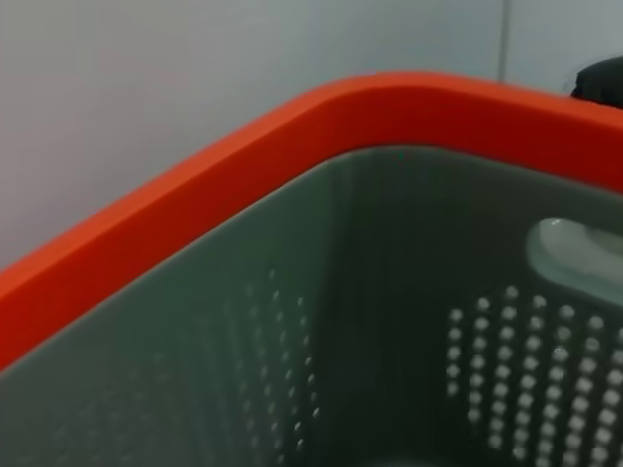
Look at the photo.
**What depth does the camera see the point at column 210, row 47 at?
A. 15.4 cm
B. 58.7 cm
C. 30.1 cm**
C. 30.1 cm

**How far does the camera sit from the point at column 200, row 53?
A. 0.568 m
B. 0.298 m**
B. 0.298 m

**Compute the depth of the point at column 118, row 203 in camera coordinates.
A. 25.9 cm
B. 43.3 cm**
A. 25.9 cm

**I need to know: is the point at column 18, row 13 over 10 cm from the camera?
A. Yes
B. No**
A. Yes

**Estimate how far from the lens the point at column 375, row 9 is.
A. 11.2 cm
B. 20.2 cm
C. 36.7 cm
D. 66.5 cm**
C. 36.7 cm

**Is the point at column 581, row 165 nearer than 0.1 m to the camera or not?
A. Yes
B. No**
B. No

